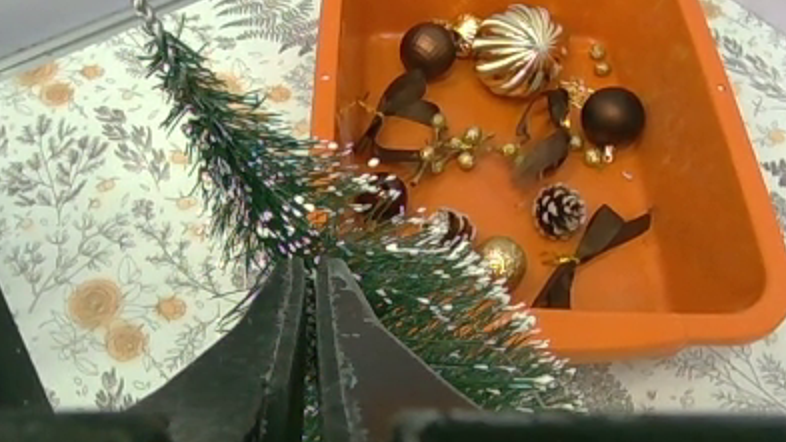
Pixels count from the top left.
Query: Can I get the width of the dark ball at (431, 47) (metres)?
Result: 0.049 m
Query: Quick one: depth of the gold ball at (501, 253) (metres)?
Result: 0.538 m
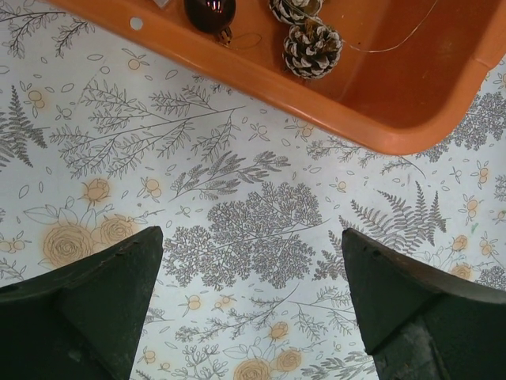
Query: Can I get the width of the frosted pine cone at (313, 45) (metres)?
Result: 0.042 m
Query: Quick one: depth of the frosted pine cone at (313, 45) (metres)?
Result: 0.224 m
